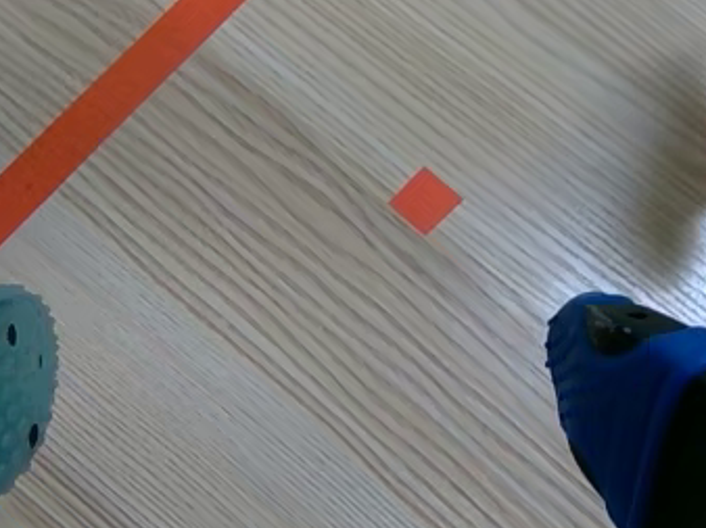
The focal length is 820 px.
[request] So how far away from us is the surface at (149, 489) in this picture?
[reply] 282 mm
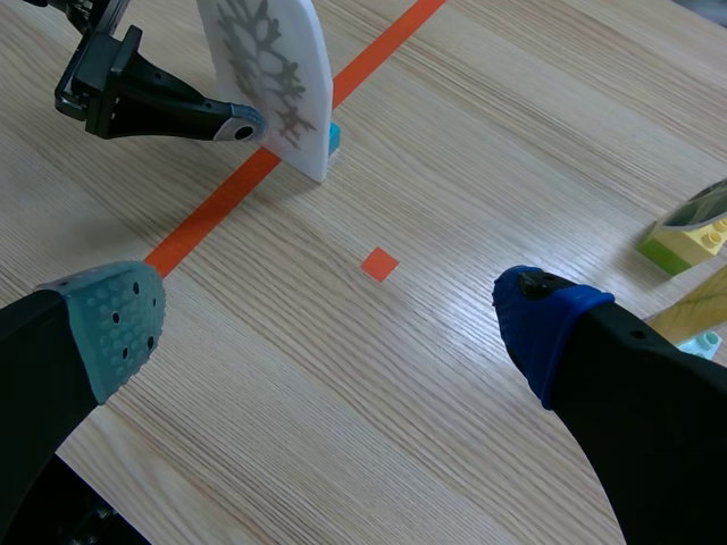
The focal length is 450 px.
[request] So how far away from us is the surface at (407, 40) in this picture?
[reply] 398 mm
